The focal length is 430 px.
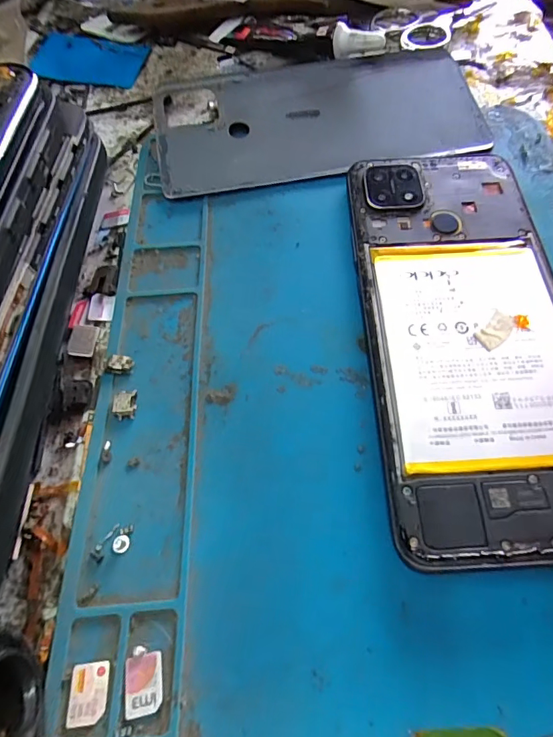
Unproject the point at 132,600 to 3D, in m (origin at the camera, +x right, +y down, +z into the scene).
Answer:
(-0.038, 0.062, 0.130)

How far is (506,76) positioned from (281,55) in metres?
0.125

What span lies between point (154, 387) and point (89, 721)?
0.286 ft

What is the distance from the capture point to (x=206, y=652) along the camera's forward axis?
0.125m

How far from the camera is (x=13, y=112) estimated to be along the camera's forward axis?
0.129 m

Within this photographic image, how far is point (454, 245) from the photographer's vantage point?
6.37 inches

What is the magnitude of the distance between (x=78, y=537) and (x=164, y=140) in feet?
0.555

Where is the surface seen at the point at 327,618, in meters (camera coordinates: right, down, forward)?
(0.014, 0.067, 0.126)

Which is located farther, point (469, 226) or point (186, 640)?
point (469, 226)

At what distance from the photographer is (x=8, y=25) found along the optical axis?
241mm

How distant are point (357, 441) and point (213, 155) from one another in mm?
145

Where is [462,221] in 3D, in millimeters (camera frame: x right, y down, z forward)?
(76, -60, 166)

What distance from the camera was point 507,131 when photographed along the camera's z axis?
19.2cm

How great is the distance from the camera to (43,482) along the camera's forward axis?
0.148 meters

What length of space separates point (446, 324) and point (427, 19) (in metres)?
0.203

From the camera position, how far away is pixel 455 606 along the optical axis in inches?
4.84

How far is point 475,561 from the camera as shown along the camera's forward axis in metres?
0.118

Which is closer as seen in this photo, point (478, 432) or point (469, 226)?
point (478, 432)

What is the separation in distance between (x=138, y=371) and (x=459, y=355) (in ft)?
0.366

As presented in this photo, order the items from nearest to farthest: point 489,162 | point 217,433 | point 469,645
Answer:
point 469,645
point 217,433
point 489,162

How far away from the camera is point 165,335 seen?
165mm

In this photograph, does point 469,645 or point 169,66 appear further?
point 169,66

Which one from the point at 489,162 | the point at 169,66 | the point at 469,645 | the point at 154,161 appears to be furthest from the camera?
the point at 169,66
